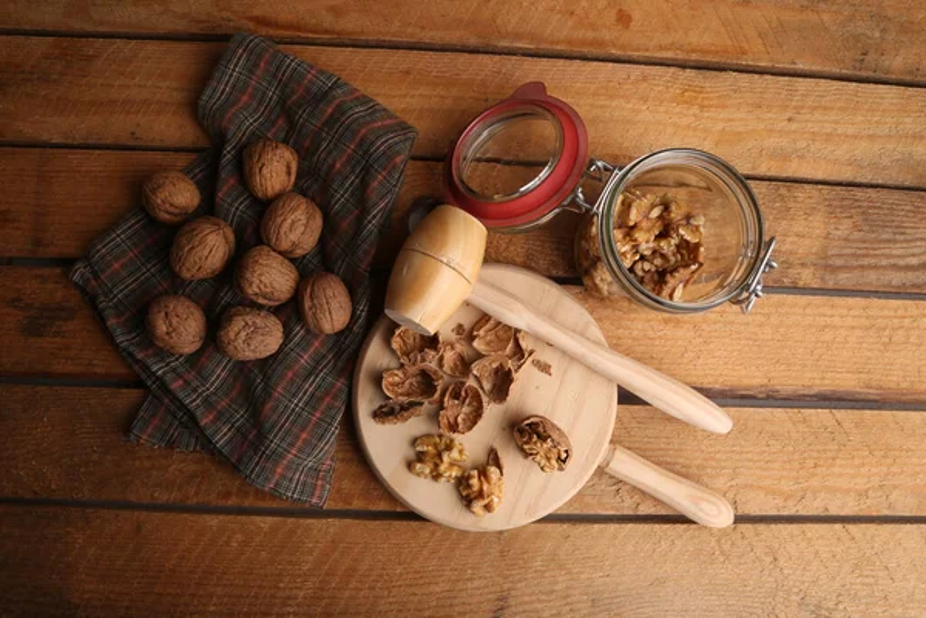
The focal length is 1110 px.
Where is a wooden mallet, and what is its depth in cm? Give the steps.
Location: (457, 283)
Edges: (402, 249), (729, 428)
Size in pixels = sqrt((729 - 402)**2 + (428 - 249)**2) = 373 px
Actual size ~ 21.5 cm
Depth = focal length * actual size / size in pixels = 1110 * 21.5 / 373 = 64.0 cm
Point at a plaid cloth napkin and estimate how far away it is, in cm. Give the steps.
Location: (307, 365)
Edges: (219, 453), (303, 64)
Size in pixels = sqrt((303 - 219)**2 + (453 - 64)**2) = 398 px
Actual size ~ 24.7 cm
Depth = focal length * actual size / size in pixels = 1110 * 24.7 / 398 = 68.9 cm
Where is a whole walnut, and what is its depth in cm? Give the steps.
Location: (249, 334)
Edges: (216, 334), (281, 332)
Size in pixels = sqrt((281 - 216)**2 + (334 - 332)**2) = 65 px
Actual size ~ 3.9 cm
Depth = focal length * actual size / size in pixels = 1110 * 3.9 / 65 = 66.6 cm
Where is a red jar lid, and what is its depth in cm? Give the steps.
Location: (517, 159)
Edges: (463, 209), (571, 108)
Size in pixels = sqrt((571 - 463)**2 + (209 - 108)**2) = 148 px
Actual size ~ 8.9 cm
Depth = focal length * actual size / size in pixels = 1110 * 8.9 / 148 = 66.8 cm
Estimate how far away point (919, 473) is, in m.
0.732
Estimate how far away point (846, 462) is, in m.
0.729
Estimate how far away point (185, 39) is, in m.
0.724
